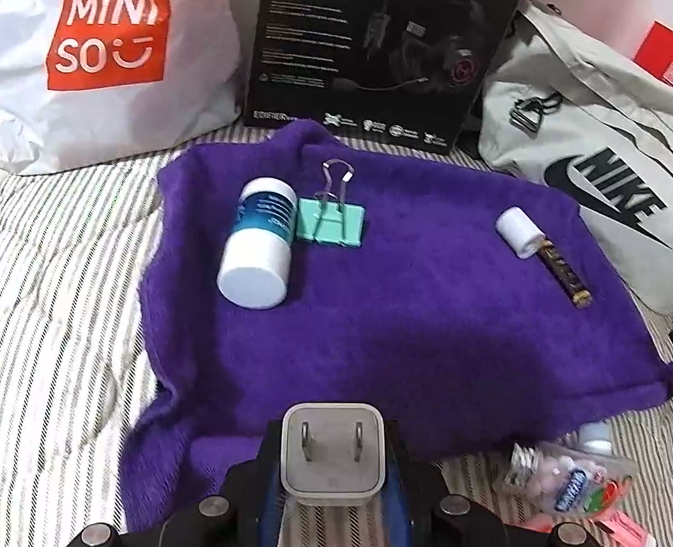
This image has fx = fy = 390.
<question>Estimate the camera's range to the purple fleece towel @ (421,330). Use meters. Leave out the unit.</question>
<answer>0.229</answer>
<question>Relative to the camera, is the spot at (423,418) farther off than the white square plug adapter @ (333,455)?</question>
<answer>yep</answer>
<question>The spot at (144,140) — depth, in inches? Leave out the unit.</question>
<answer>10.9</answer>
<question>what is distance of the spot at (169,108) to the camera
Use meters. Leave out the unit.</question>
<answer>0.263</answer>
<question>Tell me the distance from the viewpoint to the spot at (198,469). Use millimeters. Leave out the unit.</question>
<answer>129</answer>
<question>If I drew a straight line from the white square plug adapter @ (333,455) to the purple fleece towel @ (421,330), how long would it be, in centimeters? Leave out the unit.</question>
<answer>14.7</answer>
